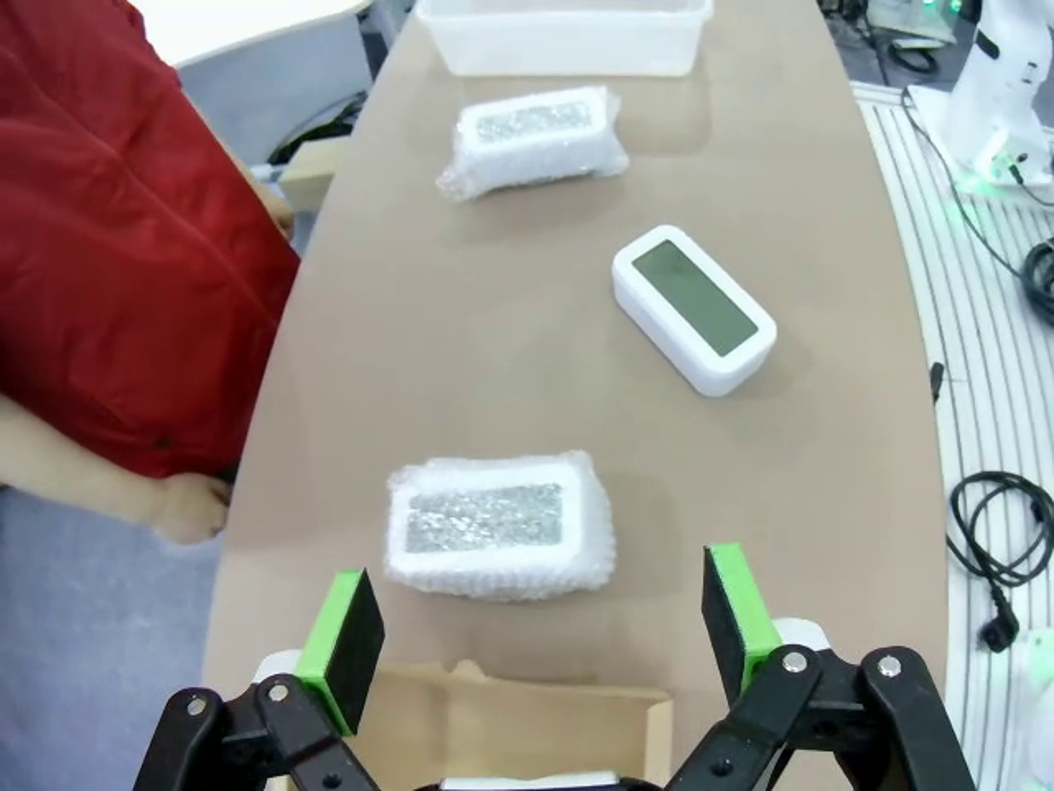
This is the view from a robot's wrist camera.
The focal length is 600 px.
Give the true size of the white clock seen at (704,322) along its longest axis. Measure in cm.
14.2cm
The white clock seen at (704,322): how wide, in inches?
3.1in
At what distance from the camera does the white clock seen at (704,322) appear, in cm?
43.5cm
